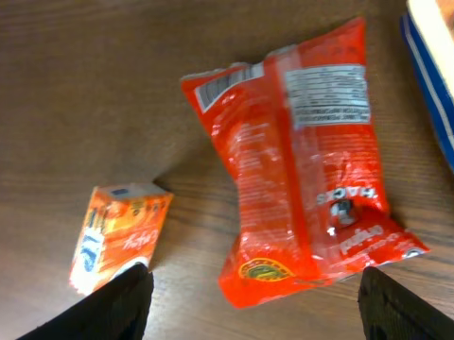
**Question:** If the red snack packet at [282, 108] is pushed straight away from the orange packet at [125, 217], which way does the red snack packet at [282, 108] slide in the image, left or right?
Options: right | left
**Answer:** right

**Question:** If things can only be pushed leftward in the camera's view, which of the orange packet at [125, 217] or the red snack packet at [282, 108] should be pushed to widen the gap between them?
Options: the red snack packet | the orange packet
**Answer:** the orange packet

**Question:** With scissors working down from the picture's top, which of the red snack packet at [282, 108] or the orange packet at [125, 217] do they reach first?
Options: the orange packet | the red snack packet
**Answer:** the red snack packet

